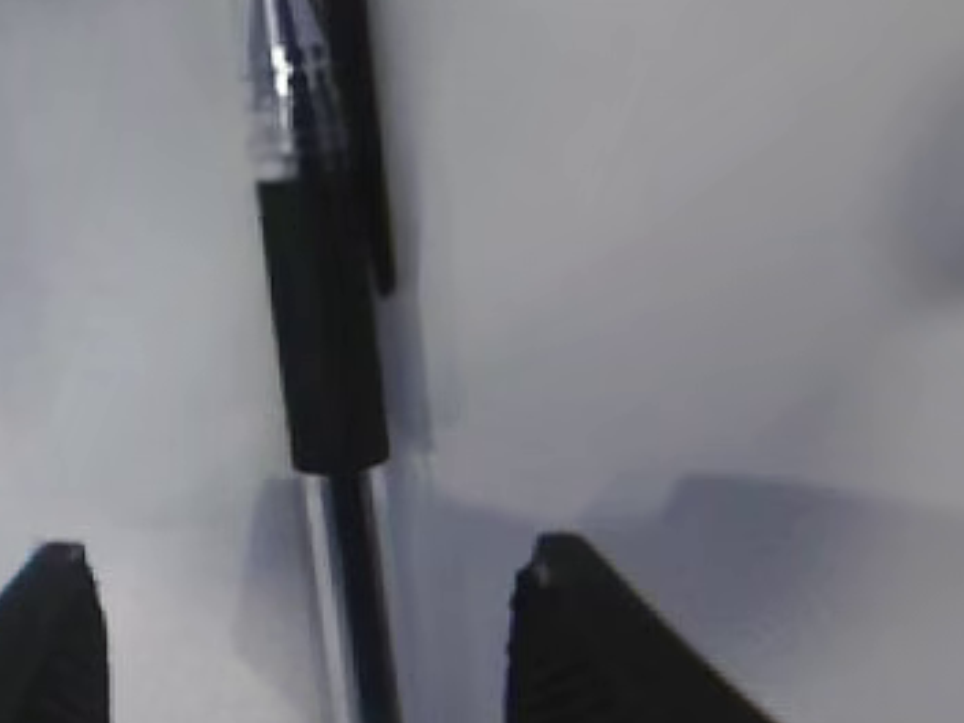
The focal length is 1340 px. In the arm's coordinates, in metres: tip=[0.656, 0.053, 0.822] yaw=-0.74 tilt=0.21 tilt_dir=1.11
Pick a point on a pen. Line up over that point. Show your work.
Pen: at (324, 308)
Going straight down, the gripper lands at: (309, 499)
Offset right in the picture ≈ 0.002 m
Offset up in the picture ≈ 0.022 m
Picture right, in the arm's axes = (cos(yaw), sin(yaw)) = (cos(-0.74), sin(-0.74)) = (0.738, -0.674)
Picture up, in the arm's axes = (-sin(yaw), cos(yaw)) = (0.674, 0.738)
Move = offset right × picture right + offset up × picture up = 0.002 × (0.738, -0.674) + 0.022 × (0.674, 0.738) = (0.016, 0.015) m
Target = tip + move = (0.656, 0.053) + (0.016, 0.015) = (0.672, 0.068) m
Length of the move = √(0.016² + 0.015²) = 0.022 m
Lined up already (within 0.02 m)? 0.022 ≥ 0.02, so no
